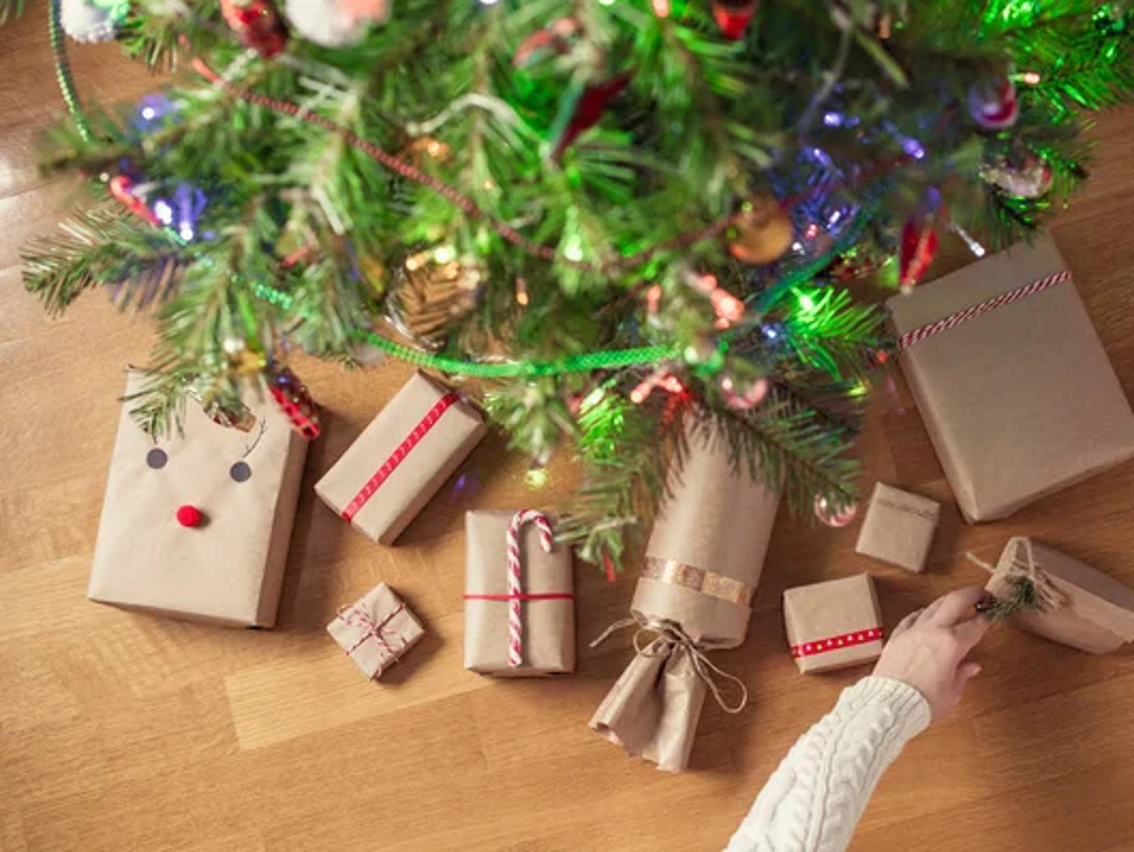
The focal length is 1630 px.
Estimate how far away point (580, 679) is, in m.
1.75
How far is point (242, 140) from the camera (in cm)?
117.5
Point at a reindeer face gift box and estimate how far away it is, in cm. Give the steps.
Location: (200, 516)
Opposite edges: (150, 611), (255, 405)
Apparent size = √((255 - 150)² + (611 - 405)²) = 231 px
True size ≈ 24.0 cm
Distance = focal length · true size / apparent size = 1630 · 24.0 / 231 = 169.4 cm
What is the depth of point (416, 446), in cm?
169.7
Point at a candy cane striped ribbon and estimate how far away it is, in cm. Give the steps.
Location: (981, 309)
Opposite edges: (897, 343), (1068, 272)
Apparent size = √((1068 - 897)² + (343 - 272)²) = 185 px
True size ≈ 19.0 cm
Distance = focal length · true size / apparent size = 1630 · 19.0 / 185 = 167.4 cm
